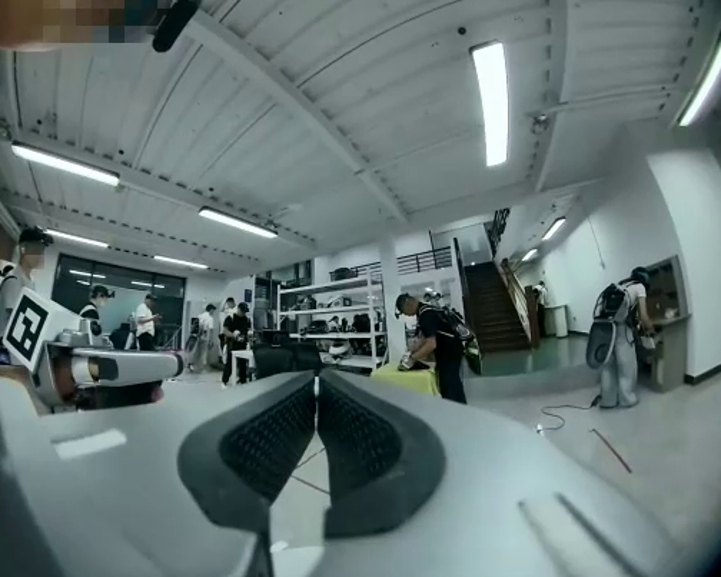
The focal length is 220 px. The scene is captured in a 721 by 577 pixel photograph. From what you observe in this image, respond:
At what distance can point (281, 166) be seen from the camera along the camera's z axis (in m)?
2.111

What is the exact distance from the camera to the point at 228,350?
3408 millimetres

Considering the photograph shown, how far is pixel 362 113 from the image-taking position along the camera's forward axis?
1595 millimetres

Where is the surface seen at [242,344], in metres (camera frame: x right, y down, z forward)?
(-2.069, 1.043, 3.463)

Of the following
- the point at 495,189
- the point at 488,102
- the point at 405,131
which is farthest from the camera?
the point at 495,189

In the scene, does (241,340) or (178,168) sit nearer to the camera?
(178,168)

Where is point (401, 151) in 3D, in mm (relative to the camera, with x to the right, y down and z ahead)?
(492, -1482, 2117)

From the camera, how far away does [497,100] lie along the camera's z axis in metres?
1.095

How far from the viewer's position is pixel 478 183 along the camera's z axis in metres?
2.796

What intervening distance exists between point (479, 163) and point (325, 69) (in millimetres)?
2142

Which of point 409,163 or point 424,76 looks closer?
point 424,76

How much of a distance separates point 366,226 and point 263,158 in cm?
227.2

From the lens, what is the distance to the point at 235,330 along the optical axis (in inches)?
134.03

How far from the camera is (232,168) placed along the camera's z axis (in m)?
1.957

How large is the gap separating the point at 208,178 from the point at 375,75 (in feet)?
7.088

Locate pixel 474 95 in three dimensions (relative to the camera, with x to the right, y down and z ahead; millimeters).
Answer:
(1084, -1641, 1420)

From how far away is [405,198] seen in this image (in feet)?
10.080

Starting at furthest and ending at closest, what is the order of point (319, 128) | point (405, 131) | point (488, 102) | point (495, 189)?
1. point (495, 189)
2. point (405, 131)
3. point (319, 128)
4. point (488, 102)

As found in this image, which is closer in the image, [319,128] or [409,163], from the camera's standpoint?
[319,128]

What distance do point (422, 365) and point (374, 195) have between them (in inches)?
90.46

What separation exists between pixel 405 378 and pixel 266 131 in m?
2.807

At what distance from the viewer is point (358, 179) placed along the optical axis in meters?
2.540

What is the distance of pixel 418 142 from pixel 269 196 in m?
2.011
